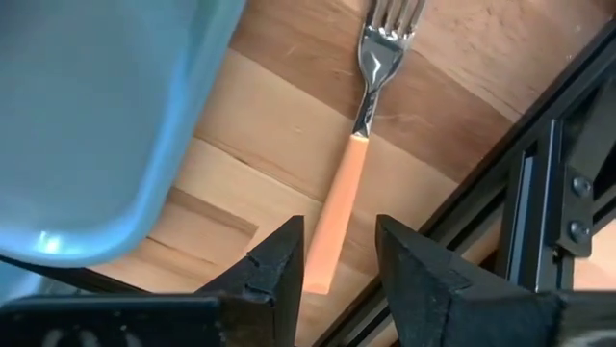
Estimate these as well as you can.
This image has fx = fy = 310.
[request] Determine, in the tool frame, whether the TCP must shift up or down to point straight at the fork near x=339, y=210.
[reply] down
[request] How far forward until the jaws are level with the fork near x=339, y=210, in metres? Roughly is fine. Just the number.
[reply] 0.08
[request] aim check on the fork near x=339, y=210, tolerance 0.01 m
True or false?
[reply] False.
